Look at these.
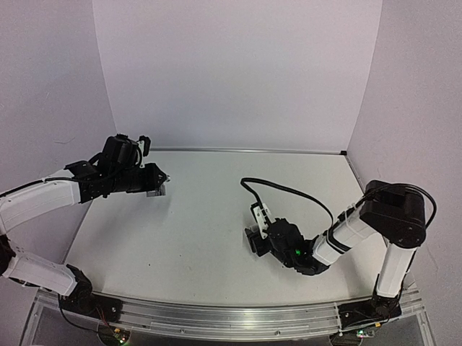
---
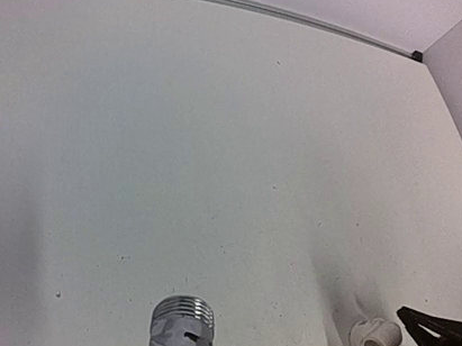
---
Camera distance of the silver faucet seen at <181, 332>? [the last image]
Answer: Close to 98 mm.
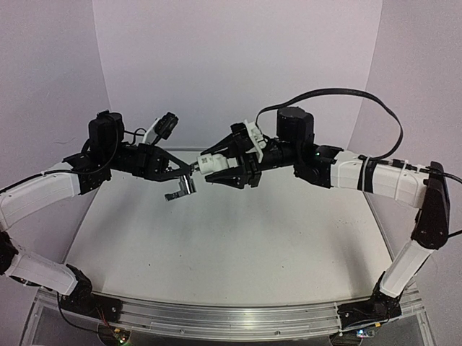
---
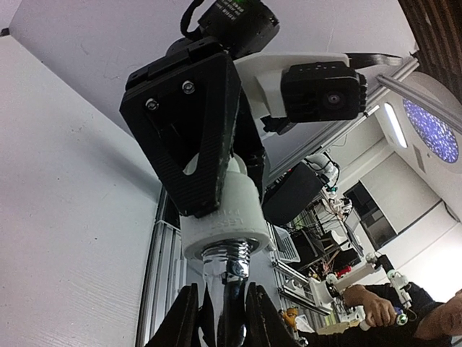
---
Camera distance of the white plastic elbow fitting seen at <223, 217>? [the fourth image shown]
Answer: Looks like 86 mm.
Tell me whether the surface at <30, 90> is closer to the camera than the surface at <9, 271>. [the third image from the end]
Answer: no
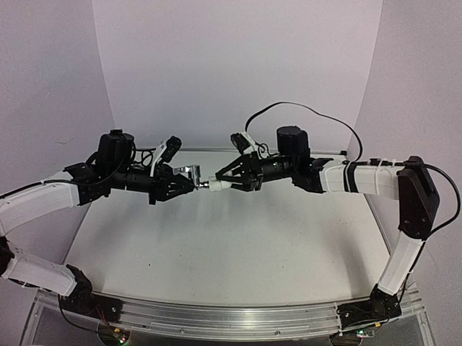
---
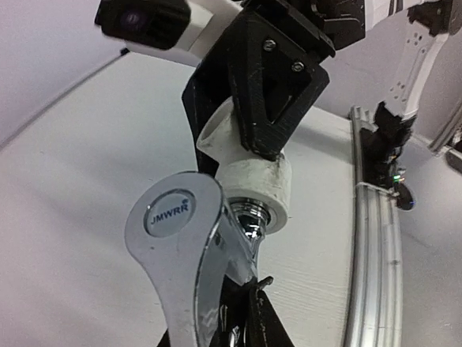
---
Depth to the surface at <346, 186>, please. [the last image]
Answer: The surface at <346, 186> sits about 529 mm away.
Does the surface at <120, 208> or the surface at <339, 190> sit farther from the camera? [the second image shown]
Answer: The surface at <339, 190> is the farther one.
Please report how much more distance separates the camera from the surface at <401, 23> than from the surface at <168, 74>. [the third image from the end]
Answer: The surface at <401, 23> sits 455 mm further back.
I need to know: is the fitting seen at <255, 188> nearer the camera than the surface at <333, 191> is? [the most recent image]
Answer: yes
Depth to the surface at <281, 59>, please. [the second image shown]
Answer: Somewhere near 516 mm.
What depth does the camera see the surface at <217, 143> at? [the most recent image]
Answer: I'd estimate 123 mm.
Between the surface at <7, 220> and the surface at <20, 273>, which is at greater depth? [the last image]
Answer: Probably the surface at <7, 220>.
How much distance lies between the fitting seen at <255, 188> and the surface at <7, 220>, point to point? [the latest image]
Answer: Approximately 441 mm.
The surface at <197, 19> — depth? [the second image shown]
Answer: 473 mm.
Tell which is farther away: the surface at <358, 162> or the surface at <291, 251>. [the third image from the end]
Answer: The surface at <358, 162>.
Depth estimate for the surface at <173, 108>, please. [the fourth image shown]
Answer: It's about 121 mm away.
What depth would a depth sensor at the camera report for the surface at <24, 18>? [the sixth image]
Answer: Close to 383 mm.
